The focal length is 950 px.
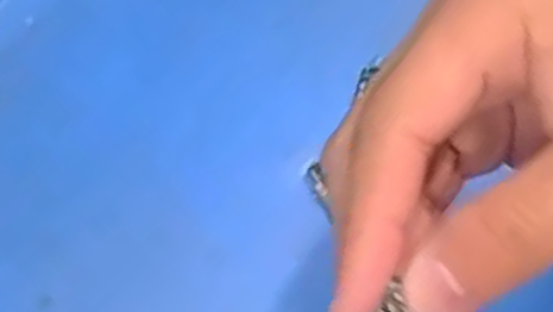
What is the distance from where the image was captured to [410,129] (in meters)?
0.210

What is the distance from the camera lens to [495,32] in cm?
21.0

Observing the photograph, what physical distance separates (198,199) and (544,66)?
171mm

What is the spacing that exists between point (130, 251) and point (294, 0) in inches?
4.63

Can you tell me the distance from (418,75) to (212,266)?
0.511 feet

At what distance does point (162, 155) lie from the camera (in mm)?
360

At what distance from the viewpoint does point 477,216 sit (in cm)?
21.0

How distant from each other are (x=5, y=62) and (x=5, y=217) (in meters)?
0.065

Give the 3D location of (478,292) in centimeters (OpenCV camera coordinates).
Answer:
(4.5, 3.0, 21.0)

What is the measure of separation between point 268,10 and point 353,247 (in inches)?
7.29

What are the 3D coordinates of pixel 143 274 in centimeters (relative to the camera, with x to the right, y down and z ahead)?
(-4.7, 4.2, 34.8)

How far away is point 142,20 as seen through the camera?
37.8 centimetres

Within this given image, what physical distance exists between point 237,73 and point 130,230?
2.81 inches

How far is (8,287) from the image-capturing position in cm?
34.7

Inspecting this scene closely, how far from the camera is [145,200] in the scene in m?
0.356

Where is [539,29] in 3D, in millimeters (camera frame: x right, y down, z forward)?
(59, -28, 208)

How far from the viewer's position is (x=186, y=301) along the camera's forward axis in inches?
13.51

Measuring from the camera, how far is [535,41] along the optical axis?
0.209 metres
